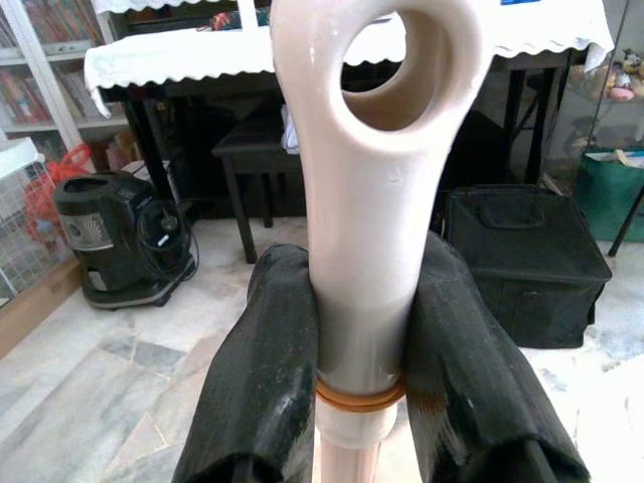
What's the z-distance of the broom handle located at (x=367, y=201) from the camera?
0.063 meters
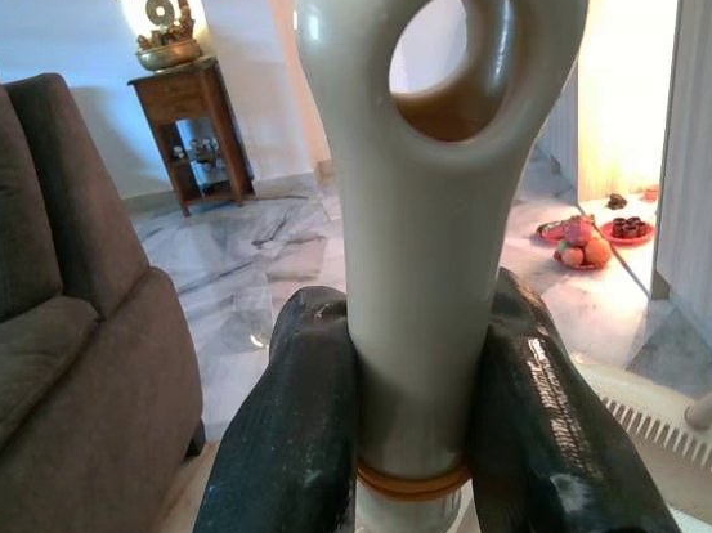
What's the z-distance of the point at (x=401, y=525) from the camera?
0.095 meters
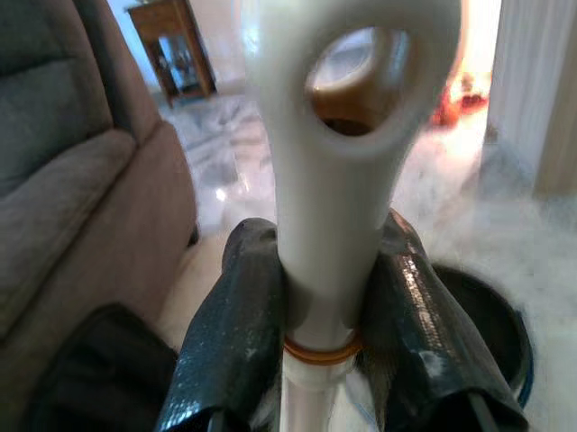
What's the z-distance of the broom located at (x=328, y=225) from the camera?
0.066 meters
